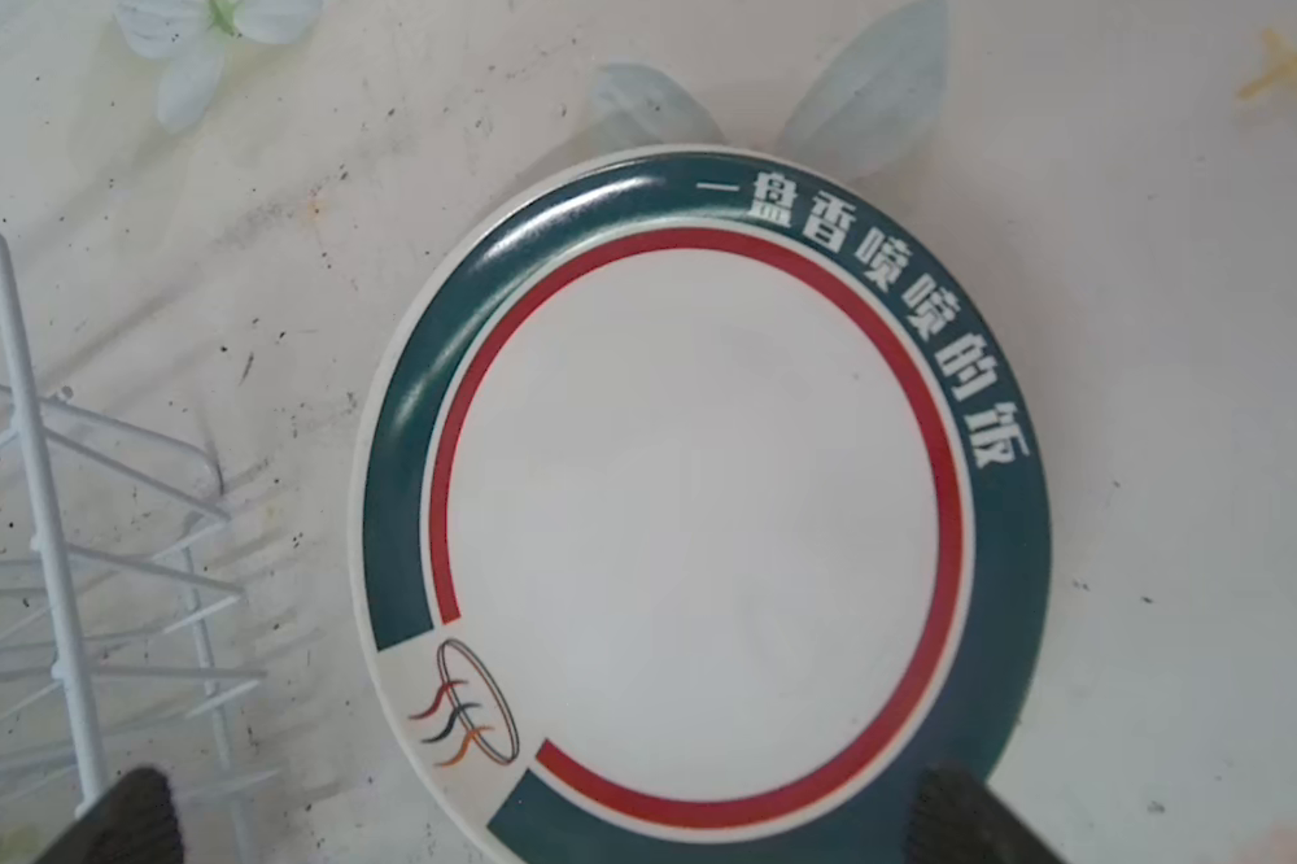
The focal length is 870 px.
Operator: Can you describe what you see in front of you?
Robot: I see a round plate with a white center, a teal rim with Chinese writing and a red ring, lying on a pale floral-patterned surface beside a white wire rack, with two dark gripper tips at the bottom edge.
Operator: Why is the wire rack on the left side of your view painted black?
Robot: The wire rack on the left isn't black; it is white.
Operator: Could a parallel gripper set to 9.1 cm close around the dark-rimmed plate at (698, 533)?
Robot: Nope.
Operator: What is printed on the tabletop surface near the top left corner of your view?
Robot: A pale flower with a green center
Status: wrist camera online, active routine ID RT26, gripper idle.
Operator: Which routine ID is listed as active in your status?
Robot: The active routine ID is RT26.
